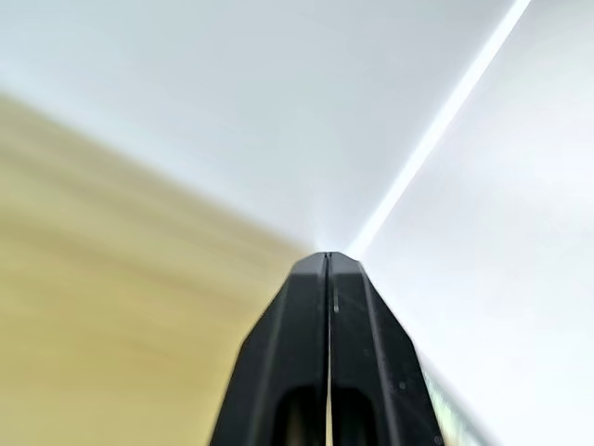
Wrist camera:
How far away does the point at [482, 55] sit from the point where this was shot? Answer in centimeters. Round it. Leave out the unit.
65

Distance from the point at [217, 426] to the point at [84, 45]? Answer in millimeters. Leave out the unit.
635

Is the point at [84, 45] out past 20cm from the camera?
yes

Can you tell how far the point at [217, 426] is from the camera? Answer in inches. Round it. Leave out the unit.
2

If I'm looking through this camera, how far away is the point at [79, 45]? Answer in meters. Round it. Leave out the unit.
0.45

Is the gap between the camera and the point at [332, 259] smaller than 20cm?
yes

